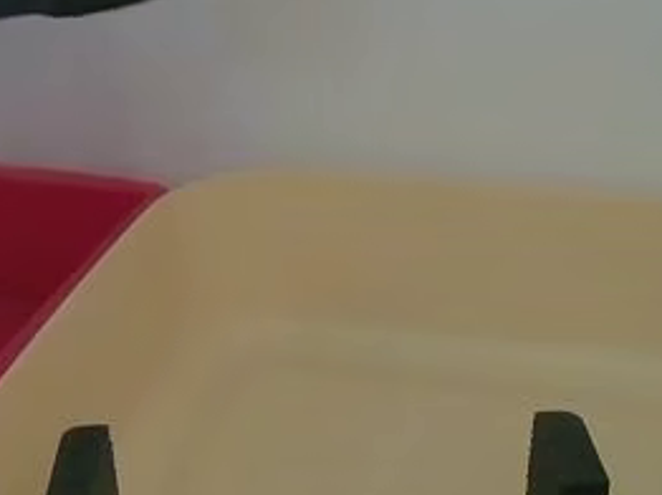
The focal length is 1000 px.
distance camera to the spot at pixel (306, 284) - 44.0 cm.
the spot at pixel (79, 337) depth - 33.1 cm.
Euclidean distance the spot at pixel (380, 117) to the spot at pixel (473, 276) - 7.8 cm.
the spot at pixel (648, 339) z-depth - 42.3 cm.
